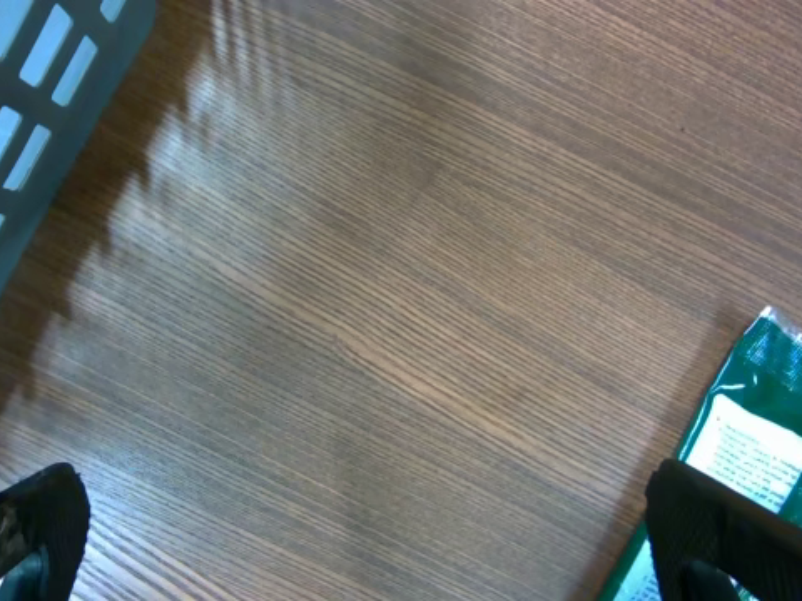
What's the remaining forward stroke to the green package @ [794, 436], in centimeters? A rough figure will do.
13 cm
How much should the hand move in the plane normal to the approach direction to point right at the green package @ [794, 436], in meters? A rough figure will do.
Right: 0.20 m, down: 0.10 m
